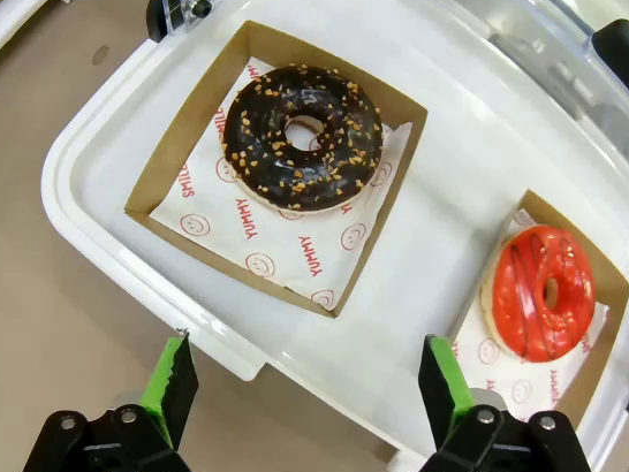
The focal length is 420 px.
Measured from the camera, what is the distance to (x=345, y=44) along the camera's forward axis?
10.90 inches

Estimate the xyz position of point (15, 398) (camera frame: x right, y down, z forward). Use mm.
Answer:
(-196, 109, 208)

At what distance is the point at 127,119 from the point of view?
233 mm

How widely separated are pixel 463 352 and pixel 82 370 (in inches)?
9.63

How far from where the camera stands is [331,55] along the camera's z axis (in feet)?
0.793

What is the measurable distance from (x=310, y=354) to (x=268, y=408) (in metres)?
0.043

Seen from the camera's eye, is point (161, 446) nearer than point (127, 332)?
Yes

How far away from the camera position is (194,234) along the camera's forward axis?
238 millimetres

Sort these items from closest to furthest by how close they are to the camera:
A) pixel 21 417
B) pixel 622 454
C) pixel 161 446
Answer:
pixel 161 446 → pixel 21 417 → pixel 622 454

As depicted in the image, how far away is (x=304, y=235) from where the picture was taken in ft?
0.821

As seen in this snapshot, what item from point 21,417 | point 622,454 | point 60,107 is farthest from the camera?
point 622,454

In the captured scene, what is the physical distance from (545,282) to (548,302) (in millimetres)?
15

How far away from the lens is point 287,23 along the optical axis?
271mm

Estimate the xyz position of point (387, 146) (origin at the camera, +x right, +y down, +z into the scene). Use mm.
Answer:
(48, -58, 265)

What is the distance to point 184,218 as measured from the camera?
0.239 metres

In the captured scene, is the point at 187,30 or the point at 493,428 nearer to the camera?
the point at 493,428

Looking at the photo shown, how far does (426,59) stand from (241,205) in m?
0.178

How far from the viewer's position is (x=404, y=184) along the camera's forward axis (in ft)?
0.881

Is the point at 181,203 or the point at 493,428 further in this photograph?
the point at 181,203

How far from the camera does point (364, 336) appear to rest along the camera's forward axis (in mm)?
248

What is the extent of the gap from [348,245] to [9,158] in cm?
24.0

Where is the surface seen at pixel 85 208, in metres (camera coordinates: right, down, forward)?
(-0.136, -0.016, 0.221)

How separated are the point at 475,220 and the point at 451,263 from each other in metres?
0.036
